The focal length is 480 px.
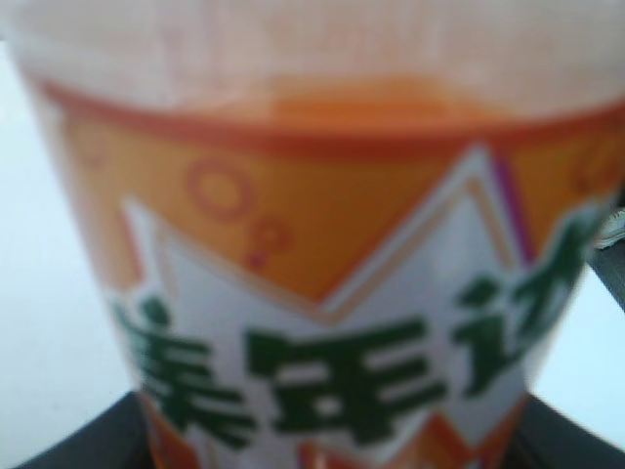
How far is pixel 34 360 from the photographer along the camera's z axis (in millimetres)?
177

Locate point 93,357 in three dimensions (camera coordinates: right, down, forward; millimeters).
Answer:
(-79, 50, 175)

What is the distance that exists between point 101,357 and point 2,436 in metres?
0.037

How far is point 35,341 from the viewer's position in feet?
0.600

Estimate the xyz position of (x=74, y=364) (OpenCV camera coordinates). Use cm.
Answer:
(-8.5, 5.2, 17.3)

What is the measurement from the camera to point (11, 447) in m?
0.152

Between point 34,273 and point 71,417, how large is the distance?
0.080m

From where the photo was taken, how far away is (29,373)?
172mm

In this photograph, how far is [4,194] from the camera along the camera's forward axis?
25.8 centimetres

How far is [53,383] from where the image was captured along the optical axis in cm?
16.9

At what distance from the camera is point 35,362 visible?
0.577 feet

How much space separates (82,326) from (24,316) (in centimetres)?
2.7

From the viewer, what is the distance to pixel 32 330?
0.615 feet

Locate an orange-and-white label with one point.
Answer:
(332, 293)
